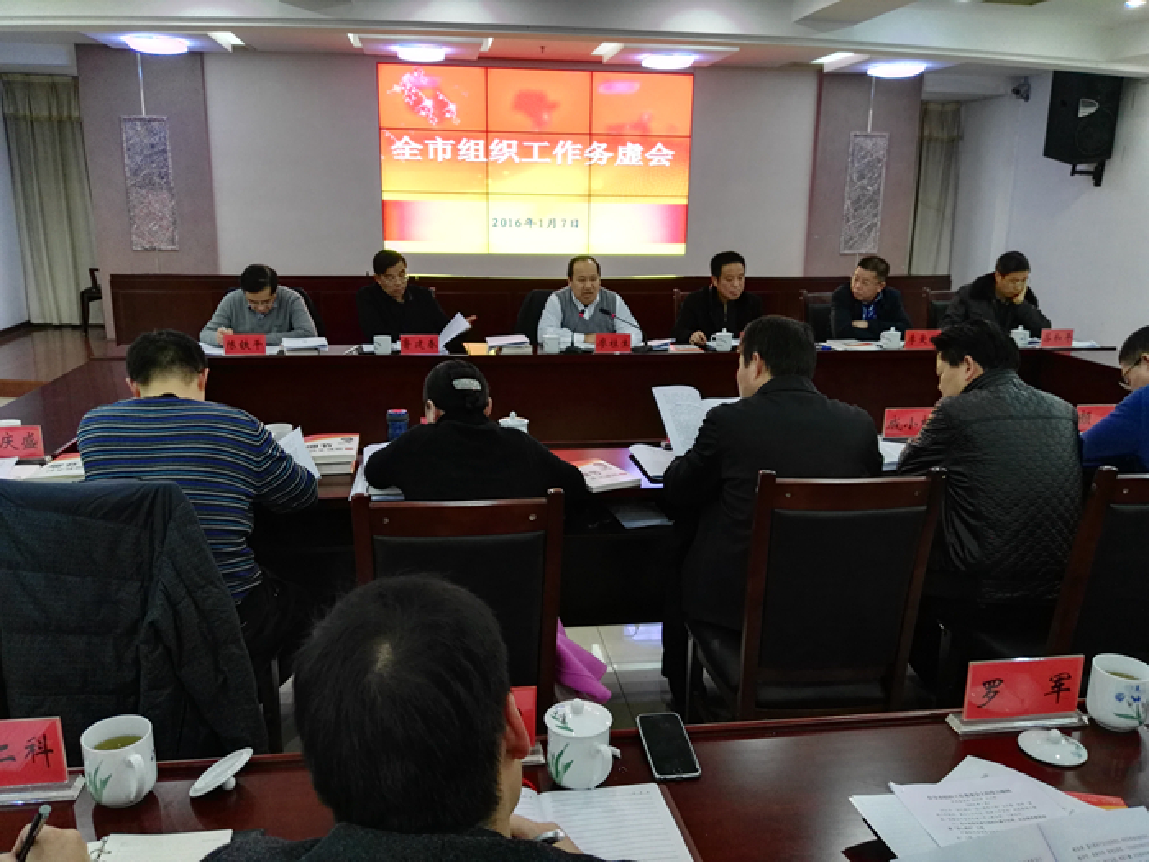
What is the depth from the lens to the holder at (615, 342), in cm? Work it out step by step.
Opposite edges: (595, 343), (631, 342)
Physical span across the line of sight ≈ 19.0 cm
Apparent span = √((631 - 595)² + (343 - 342)²) = 36 px
Focal length ≈ 930 px
Distance from the camera = focal length × physical span / apparent span = 930 × 19.0 / 36 = 490.8 cm
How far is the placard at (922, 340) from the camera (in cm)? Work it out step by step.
Opposite edges: (905, 332), (940, 332)
Physical span across the line of sight ≈ 18.8 cm
Apparent span = 940 - 905 = 35 px
Distance from the camera = focal length × physical span / apparent span = 930 × 18.8 / 35 = 499.5 cm
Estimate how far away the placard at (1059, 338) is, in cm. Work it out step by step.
Opposite edges: (1040, 338), (1073, 338)
Physical span across the line of sight ≈ 19.5 cm
Apparent span = 1073 - 1040 = 33 px
Distance from the camera = focal length × physical span / apparent span = 930 × 19.5 / 33 = 549.5 cm
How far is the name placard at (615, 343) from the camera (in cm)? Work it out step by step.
Opposite edges: (595, 343), (631, 342)
Physical span across the line of sight ≈ 19.0 cm
Apparent span = √((631 - 595)² + (343 - 342)²) = 36 px
Distance from the camera = focal length × physical span / apparent span = 930 × 19.0 / 36 = 490.8 cm
